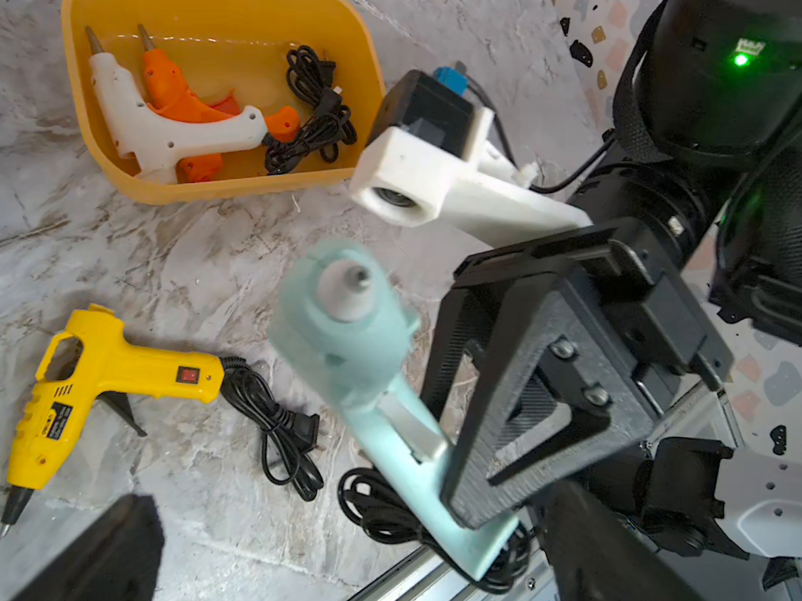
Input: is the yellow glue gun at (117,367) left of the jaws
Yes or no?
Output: yes
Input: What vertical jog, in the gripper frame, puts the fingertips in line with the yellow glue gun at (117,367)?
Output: down by 122 mm
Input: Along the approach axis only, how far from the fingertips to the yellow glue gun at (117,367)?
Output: 186 mm
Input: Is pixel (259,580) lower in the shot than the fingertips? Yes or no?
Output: yes
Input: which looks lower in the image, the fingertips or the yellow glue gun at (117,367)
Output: the fingertips
